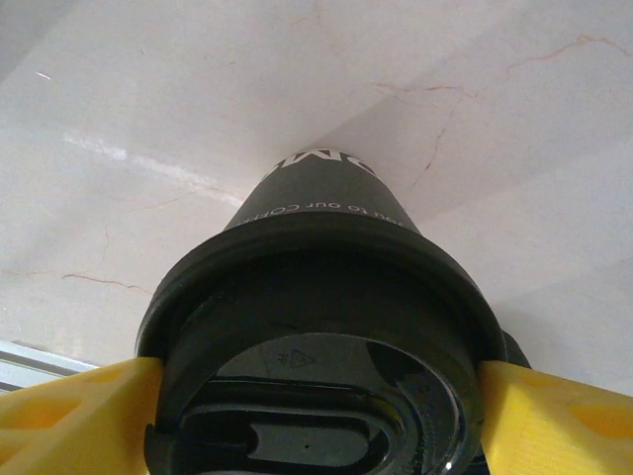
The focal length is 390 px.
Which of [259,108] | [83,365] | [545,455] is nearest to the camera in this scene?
[545,455]

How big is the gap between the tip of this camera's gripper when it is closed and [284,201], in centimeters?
4.3

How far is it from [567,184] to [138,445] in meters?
0.200

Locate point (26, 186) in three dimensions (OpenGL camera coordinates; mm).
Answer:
(-140, 25, -186)

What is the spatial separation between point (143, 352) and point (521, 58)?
174 millimetres

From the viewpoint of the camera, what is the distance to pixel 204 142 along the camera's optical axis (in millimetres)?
176

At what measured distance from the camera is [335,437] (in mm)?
81

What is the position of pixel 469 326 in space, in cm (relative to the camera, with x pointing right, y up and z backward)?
(3.4, -2.0, -8.5)

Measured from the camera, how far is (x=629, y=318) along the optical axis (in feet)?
0.729

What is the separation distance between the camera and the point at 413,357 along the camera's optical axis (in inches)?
2.79

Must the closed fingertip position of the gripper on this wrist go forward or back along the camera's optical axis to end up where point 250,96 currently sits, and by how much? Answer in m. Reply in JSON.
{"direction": "forward", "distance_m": 0.072}

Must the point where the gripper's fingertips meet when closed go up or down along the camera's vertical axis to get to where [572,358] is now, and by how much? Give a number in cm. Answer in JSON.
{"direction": "down", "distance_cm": 4.1}

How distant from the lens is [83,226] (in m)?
0.196

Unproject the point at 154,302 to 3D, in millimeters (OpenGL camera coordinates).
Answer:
(-34, -14, -83)

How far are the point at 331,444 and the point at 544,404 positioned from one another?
0.139 ft

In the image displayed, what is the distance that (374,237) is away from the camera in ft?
0.246

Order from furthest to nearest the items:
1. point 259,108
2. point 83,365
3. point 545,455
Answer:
point 83,365
point 259,108
point 545,455

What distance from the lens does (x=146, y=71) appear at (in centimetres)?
16.1

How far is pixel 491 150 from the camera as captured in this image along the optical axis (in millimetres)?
177

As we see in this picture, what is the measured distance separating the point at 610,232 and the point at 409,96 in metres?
0.128

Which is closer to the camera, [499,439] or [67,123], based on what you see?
[499,439]

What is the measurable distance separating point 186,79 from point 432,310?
141 mm

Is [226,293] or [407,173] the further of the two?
[407,173]

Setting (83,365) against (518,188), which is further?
(83,365)

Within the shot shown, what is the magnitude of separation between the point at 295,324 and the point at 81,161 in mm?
163

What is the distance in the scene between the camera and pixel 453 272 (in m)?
0.078

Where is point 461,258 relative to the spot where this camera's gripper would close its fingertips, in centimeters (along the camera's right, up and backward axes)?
(7.6, 2.2, -11.0)
